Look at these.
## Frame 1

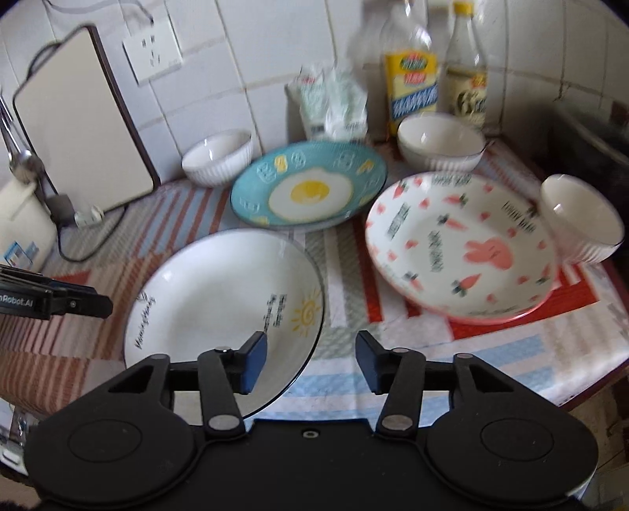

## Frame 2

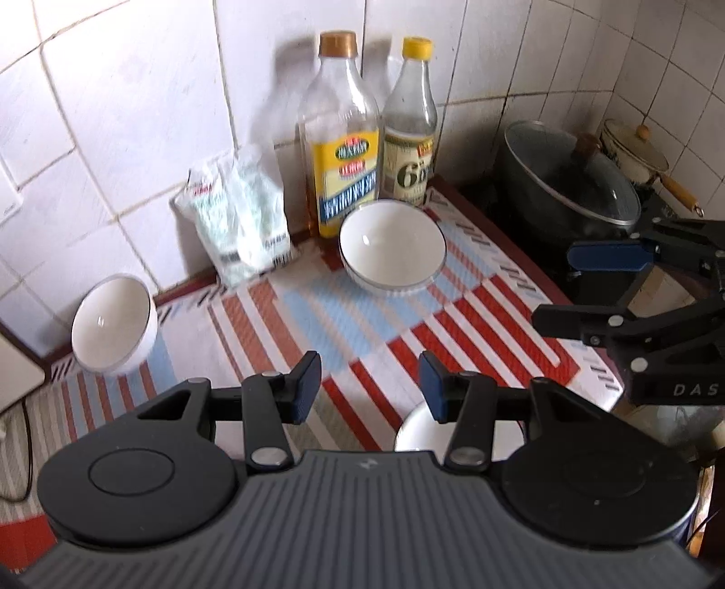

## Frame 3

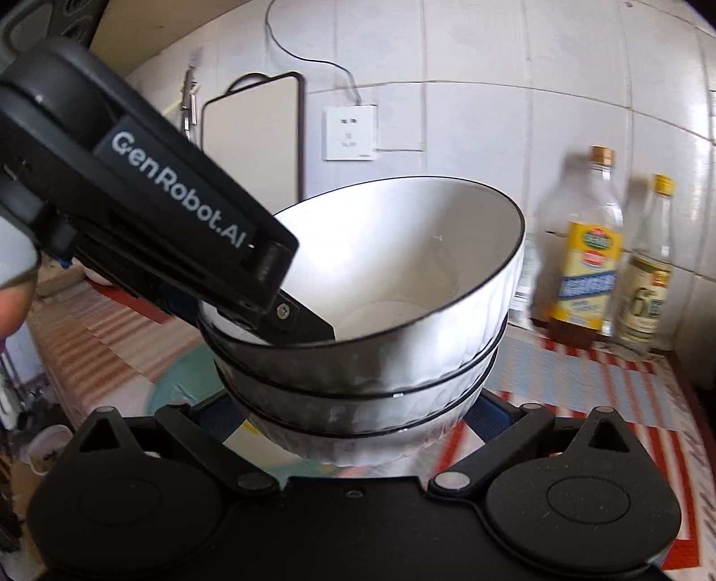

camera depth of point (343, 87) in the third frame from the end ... 37.8 cm.
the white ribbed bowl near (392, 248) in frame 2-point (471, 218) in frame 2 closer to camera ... The white ribbed bowl near (392, 248) in frame 2.
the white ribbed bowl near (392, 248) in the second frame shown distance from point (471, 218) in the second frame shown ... 16.0 cm.
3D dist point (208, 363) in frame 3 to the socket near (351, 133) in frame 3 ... 39.9 cm.
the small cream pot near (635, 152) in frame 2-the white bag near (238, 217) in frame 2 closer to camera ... The white bag.
